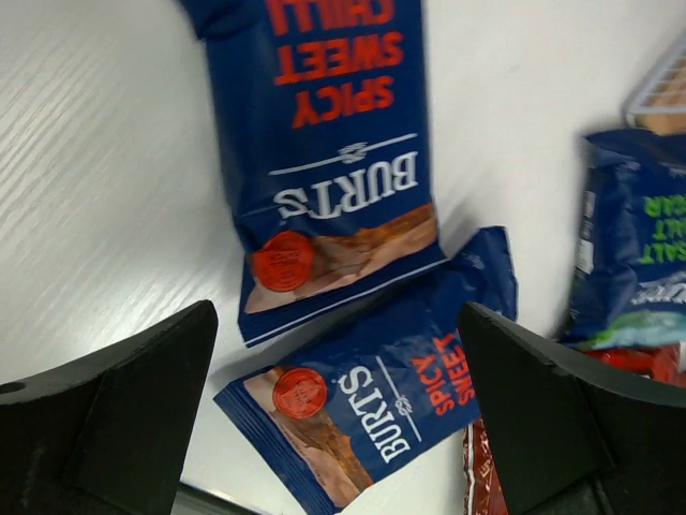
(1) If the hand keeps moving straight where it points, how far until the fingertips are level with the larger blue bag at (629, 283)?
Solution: Moving straight along its axis, the tool tip reaches the level of the larger blue bag at (629, 283) after 10.0 centimetres.
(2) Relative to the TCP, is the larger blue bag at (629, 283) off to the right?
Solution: Yes
